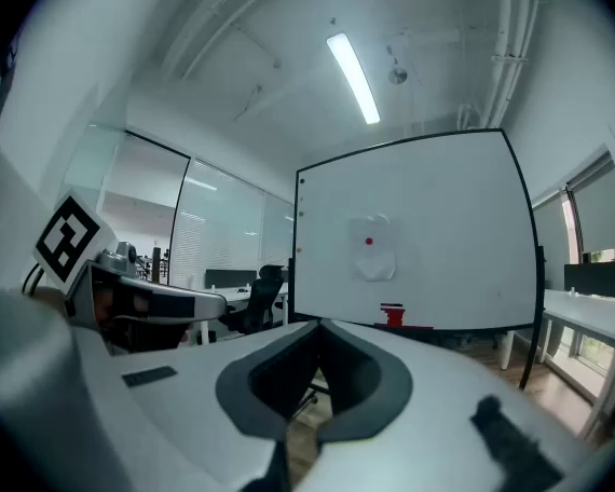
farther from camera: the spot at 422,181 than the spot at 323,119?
no
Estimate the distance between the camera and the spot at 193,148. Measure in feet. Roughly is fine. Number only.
6
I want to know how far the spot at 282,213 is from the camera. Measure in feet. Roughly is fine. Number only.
10
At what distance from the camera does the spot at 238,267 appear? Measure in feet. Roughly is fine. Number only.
7
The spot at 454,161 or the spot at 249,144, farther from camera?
spot at 249,144
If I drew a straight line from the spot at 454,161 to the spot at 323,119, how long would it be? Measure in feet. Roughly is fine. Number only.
9
